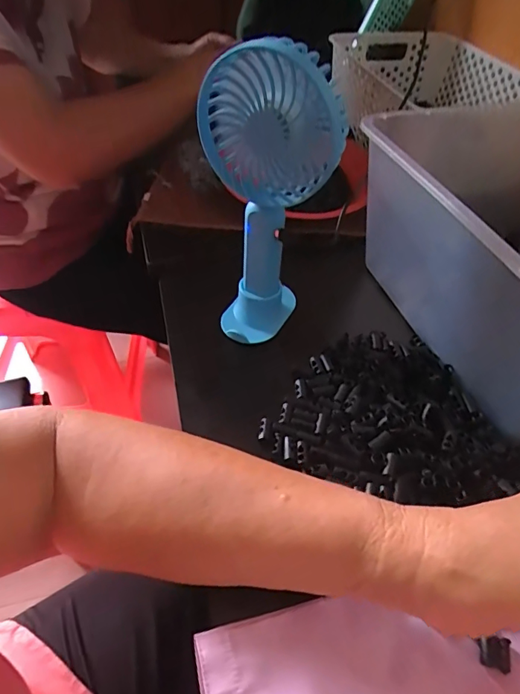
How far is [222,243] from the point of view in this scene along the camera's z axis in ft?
1.73

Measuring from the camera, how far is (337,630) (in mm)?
260

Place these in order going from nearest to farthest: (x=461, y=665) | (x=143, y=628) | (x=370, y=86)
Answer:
(x=461, y=665) < (x=143, y=628) < (x=370, y=86)

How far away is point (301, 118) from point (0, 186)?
21.77 inches

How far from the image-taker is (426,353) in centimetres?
40.0

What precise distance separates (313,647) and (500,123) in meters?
0.56

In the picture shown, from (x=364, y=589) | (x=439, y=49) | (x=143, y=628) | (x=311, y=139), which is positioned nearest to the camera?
(x=364, y=589)

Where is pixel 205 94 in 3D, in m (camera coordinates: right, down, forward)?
(-0.039, -0.179, 0.329)

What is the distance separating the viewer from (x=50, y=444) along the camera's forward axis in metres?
0.28

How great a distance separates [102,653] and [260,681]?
0.26 m

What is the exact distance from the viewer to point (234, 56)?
30.1 centimetres

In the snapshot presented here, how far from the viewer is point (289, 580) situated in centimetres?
24.9

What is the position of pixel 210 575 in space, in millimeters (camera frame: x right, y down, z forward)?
(-28, 129, 262)

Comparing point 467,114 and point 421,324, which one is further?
point 467,114

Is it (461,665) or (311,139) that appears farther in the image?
(311,139)

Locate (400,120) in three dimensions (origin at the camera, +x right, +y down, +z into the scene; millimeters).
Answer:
(144, -230, 473)

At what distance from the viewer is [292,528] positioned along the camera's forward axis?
0.23 metres

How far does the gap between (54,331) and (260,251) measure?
2.063ft

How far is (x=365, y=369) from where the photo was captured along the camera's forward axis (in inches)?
15.03

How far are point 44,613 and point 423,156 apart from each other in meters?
0.62

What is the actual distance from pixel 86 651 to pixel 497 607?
392mm

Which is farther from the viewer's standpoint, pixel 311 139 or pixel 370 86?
pixel 370 86

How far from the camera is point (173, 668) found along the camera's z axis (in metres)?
0.40
